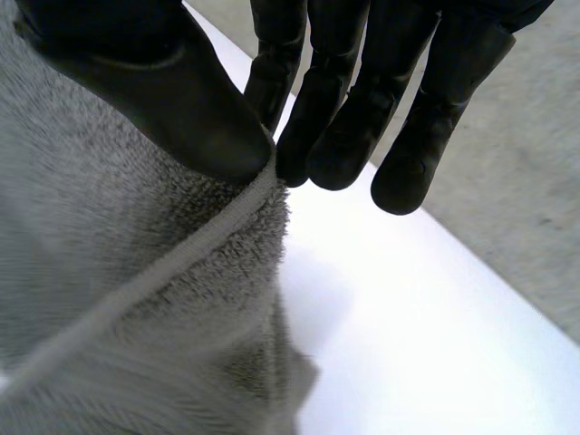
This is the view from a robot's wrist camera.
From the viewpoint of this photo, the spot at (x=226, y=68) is 63.1 cm away.
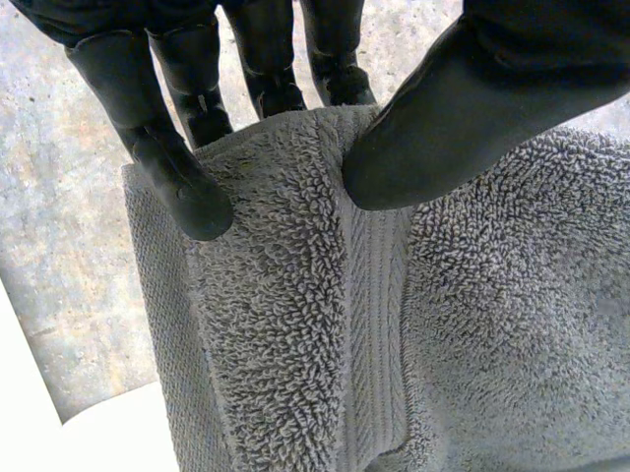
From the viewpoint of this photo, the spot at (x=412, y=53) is 68.8 cm away.
